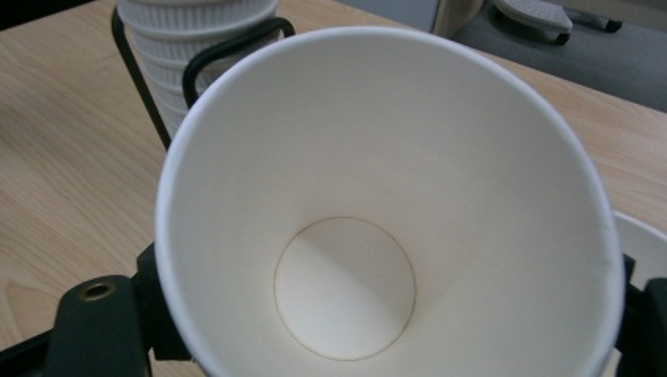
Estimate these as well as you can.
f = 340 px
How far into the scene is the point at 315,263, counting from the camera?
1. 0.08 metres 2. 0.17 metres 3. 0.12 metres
3. 0.12 metres
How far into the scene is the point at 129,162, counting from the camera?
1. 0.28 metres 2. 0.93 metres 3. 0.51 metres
1. 0.28 metres
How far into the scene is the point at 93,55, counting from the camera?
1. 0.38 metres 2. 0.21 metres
1. 0.38 metres
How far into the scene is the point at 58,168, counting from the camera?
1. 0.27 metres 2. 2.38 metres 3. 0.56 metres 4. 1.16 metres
1. 0.27 metres
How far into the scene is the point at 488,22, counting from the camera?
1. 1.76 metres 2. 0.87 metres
1. 1.76 metres
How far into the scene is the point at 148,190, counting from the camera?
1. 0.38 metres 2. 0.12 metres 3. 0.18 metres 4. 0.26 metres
4. 0.26 metres
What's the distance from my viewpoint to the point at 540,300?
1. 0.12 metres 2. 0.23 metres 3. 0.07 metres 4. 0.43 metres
3. 0.07 metres
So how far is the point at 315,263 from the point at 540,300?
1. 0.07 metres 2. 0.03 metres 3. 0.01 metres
1. 0.07 metres
